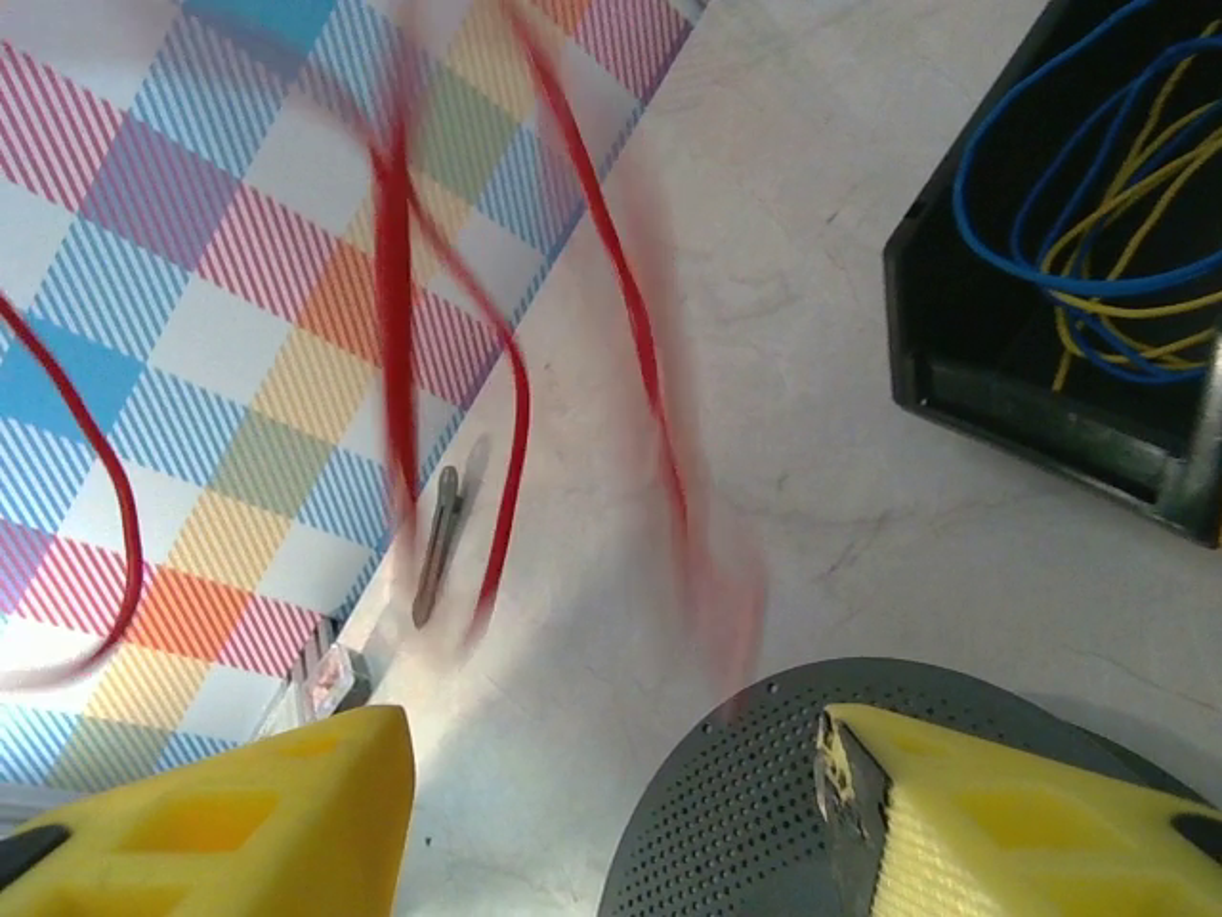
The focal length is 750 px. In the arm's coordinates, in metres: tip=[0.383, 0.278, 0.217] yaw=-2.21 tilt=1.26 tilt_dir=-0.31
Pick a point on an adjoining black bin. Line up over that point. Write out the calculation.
Adjoining black bin: pixel (974, 333)
Spot straight below the gripper: (1147, 906)
Gap right in the image ≈ 0.025 m (measured in the arm's xy plane; from this camera angle, the point appears left of the landing spot)
Gap up in the image ≈ 0.182 m
Image right, in the arm's axes = (cos(yaw), sin(yaw)) = (cos(-2.21), sin(-2.21)) = (-0.597, -0.803)
Image up, in the arm's axes = (-sin(yaw), cos(yaw)) = (0.803, -0.597)
Move = gap right · image right + gap up · image up = 0.025 · (-0.597, -0.803) + 0.182 · (0.803, -0.597) = (0.131, -0.129) m
New position = tip + move = (0.383, 0.278) + (0.131, -0.129) = (0.514, 0.149) m
Distance to move = √(0.131² + (-0.129)²) = 0.184 m
Already lined up (within 0.02 m)? 0.184 ≥ 0.02, so no
